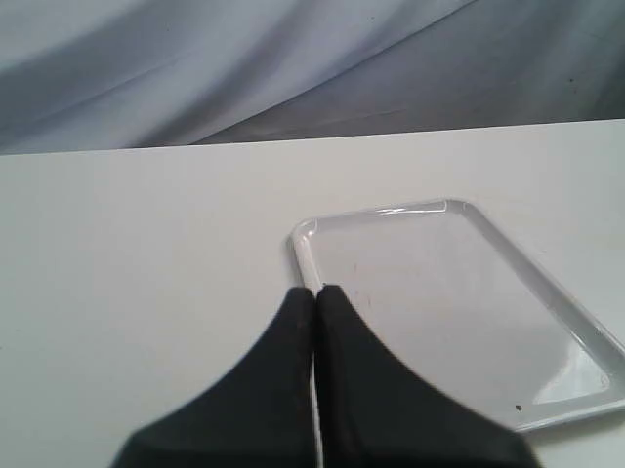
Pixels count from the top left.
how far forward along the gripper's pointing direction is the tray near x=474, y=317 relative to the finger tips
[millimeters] 214mm
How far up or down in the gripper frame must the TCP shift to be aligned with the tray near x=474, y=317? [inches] 5.2in down
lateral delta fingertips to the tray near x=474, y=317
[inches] 4.8in to the right
